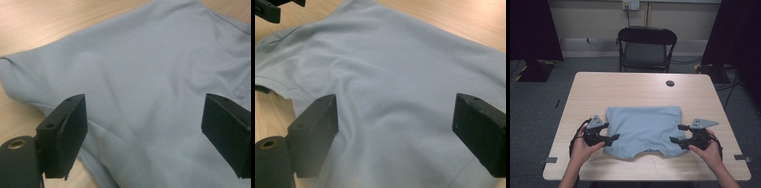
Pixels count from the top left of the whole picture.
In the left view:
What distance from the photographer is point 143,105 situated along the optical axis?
183 mm

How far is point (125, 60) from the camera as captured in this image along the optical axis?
0.735 ft

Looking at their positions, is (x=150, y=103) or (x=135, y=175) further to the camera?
(x=150, y=103)

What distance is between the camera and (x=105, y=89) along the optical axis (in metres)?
0.190

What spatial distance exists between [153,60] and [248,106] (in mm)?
127

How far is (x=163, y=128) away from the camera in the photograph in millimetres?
167

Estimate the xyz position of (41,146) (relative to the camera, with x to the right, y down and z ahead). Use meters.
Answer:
(-0.034, 0.021, 0.068)

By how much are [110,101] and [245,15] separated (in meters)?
0.375

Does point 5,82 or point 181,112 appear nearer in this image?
point 5,82

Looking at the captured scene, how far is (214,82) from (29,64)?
0.217 m

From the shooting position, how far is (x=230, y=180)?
0.137 meters

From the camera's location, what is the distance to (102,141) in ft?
0.483

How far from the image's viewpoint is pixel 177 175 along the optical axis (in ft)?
0.465

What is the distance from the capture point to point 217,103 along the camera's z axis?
0.076 m

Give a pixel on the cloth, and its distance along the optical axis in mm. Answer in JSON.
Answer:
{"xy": [150, 59], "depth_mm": 231}

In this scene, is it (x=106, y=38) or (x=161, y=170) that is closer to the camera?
(x=161, y=170)

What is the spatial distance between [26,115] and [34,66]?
0.161 feet

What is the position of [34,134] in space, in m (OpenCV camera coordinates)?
(-0.082, 0.036, 0.153)
